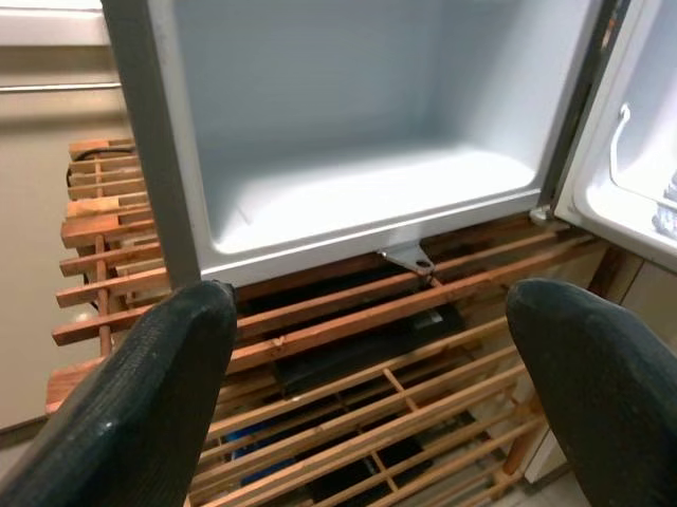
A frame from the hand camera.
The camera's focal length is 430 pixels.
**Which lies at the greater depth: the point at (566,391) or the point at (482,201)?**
point at (482,201)

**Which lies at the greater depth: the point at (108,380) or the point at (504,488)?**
point at (504,488)

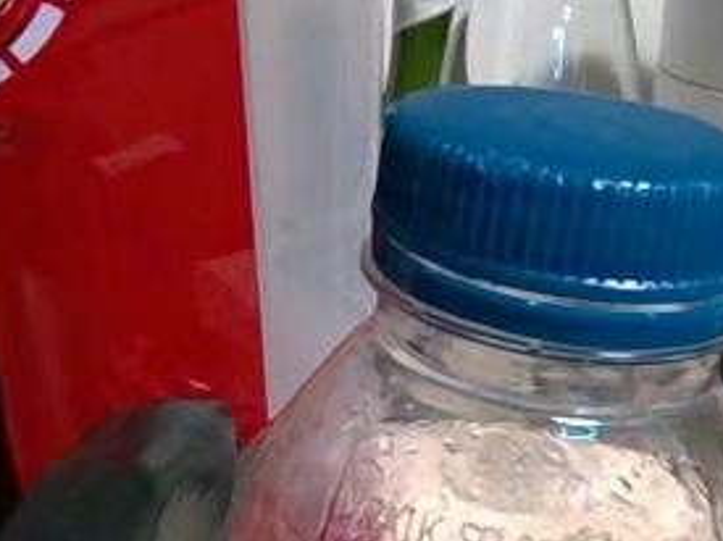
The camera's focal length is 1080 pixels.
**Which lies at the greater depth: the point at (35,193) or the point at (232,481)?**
point at (35,193)

